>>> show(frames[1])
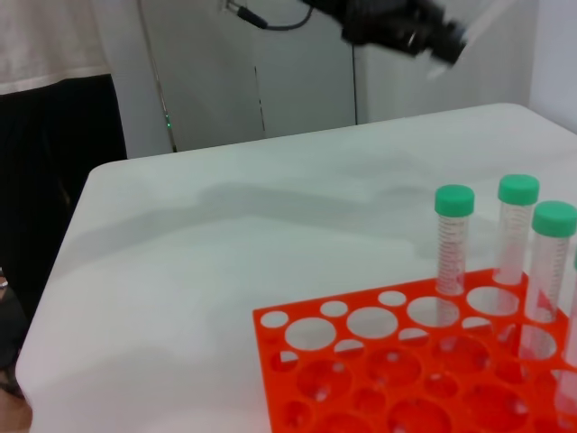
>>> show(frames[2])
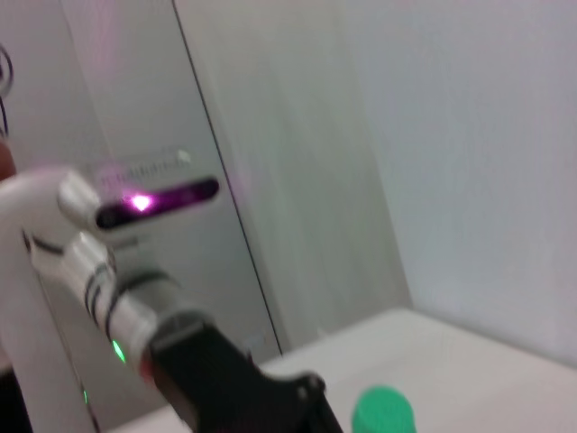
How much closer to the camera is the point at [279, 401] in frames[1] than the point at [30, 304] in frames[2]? 1.339 metres
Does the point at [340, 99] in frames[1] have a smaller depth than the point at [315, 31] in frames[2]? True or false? false
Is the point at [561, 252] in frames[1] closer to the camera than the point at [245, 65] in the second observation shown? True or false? true
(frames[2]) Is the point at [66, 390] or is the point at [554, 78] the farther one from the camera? the point at [66, 390]
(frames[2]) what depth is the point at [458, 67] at about 0.603 metres
